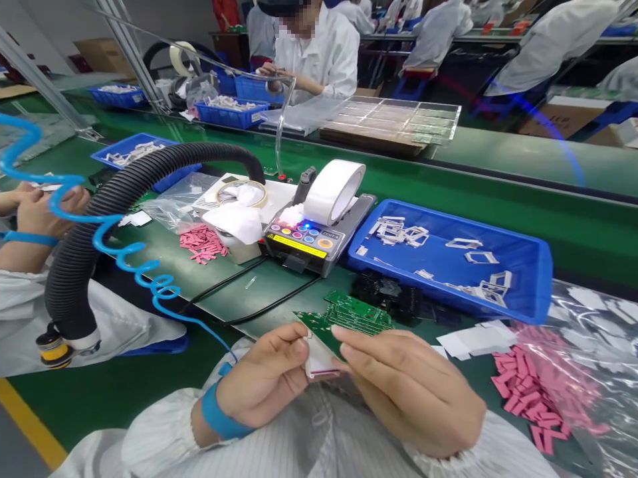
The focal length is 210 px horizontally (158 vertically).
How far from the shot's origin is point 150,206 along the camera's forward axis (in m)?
0.409

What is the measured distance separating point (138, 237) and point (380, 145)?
739 millimetres

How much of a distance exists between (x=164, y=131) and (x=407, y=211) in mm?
1163

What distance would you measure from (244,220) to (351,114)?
0.752 m

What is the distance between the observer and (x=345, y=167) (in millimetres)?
226

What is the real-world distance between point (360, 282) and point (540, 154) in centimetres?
79.1

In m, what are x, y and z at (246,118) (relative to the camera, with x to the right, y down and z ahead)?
(-0.257, -0.573, 0.687)

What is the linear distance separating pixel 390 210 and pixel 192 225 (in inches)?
15.77

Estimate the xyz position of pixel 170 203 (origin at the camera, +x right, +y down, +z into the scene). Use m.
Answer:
(-0.292, -0.093, 0.358)

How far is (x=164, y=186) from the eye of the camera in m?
0.456

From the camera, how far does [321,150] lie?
0.761 meters

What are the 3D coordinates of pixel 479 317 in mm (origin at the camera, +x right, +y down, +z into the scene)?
(232, 156, 371)

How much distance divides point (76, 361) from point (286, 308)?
0.602 metres

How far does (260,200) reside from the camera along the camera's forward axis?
1.046 feet

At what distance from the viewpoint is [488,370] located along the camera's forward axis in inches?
12.98

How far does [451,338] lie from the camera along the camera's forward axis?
341mm

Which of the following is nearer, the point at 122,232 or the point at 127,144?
the point at 122,232

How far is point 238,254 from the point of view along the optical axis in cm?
33.0

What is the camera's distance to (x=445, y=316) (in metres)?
0.367
